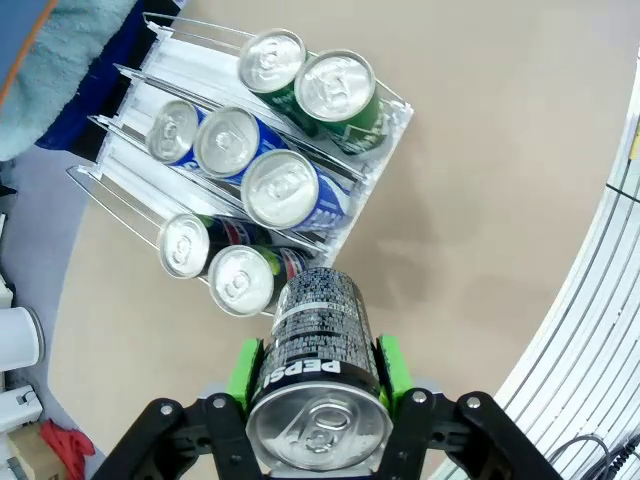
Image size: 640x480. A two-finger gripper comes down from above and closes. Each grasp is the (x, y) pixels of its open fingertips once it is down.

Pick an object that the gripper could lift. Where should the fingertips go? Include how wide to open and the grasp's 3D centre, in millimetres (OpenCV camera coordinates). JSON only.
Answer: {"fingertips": [[101, 130], [106, 110]], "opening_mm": 30, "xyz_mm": [-317, -177, 434]}

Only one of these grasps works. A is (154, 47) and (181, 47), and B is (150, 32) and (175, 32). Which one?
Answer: B

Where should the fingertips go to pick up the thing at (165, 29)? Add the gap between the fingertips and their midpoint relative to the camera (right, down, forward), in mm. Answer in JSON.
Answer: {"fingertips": [[149, 34], [174, 33]], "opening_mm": 54, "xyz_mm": [-229, -297, 417]}

